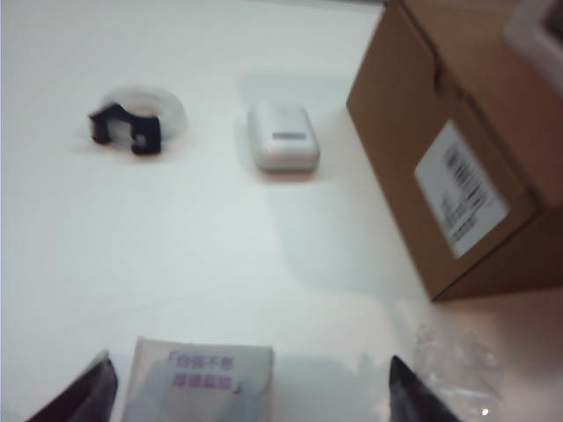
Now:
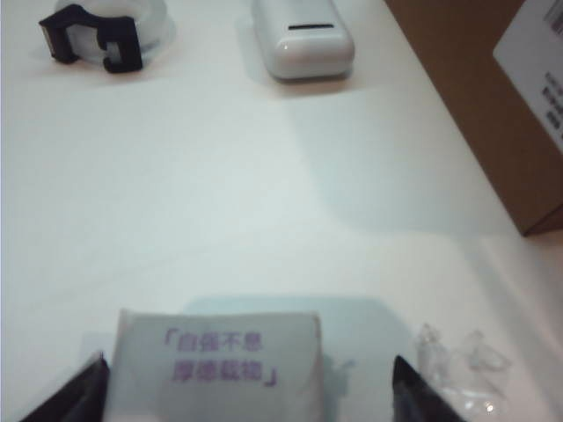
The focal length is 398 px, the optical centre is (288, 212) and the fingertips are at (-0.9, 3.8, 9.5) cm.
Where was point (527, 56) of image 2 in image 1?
[433, 179]
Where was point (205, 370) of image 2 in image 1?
[194, 380]
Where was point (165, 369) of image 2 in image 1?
[167, 378]
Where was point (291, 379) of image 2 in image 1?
[250, 390]
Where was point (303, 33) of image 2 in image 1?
[282, 140]
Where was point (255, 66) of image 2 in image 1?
[245, 157]
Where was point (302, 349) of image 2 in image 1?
[259, 371]
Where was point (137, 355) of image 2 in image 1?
[149, 368]
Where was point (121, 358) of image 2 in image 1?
[138, 369]
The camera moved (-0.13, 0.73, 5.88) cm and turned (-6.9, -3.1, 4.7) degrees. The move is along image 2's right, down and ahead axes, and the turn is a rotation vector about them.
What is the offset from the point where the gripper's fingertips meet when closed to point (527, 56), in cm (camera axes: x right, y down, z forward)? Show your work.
Match in image 1: (433, 179)
Lens distortion: small
Corrected for the turn = (433, 179) rotated by (6.9, 3.1, -4.7) degrees = (456, 116)
Parallax in x = 456 - 527 = -71 px
Pixels from centre = 456 - 288 = 168 px
Depth = (focal length * move right - pixels from centre * move ahead) / parallax = (398 * (-0.13) - 168 * 5.88) / (-71) = (-51.74 - 987.84) / (-71) = -1039.58 / (-71) = 14.6 cm
Right of the camera = (x - centre x) * depth / focal length = (527 - 288) * 14.6 / 398 = 8.8 cm
Down from the camera = (y - centre y) * depth / focal length = (56 - 212) * 14.6 / 398 = -5.7 cm
Offset = (right, down, depth) - fingertips = (8.8, -5.7, 14.6) - (-0.9, 3.8, 9.5) = (9.7, -9.5, 5.1) cm
Is that point where the fingertips would close? no
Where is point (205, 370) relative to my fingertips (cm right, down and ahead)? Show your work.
Match in image 1: (194, 380)
Lens distortion: small
Corrected for the turn = (194, 380) rotated by (6.9, 3.1, -4.7) degrees = (231, 330)
Parallax in y = 330 - 370 = -40 px
Pixels from centre = 330 - 212 = 118 px
Depth = (focal length * move down - pixels from centre * move ahead) / parallax = (398 * 0.73 - 118 * 5.88) / (-40) = (290.54 - 693.84) / (-40) = -403.3 / (-40) = 10.1 cm
Right of the camera = (x - centre x) * depth / focal length = (205 - 288) * 10.1 / 398 = -2.1 cm
Down from the camera = (y - centre y) * depth / focal length = (370 - 212) * 10.1 / 398 = 4.0 cm
Offset = (right, down, depth) - fingertips = (-2.1, 4.0, 10.1) - (-0.9, 3.8, 9.5) = (-1.2, 0.2, 0.6) cm
Is that point where the fingertips would close? yes
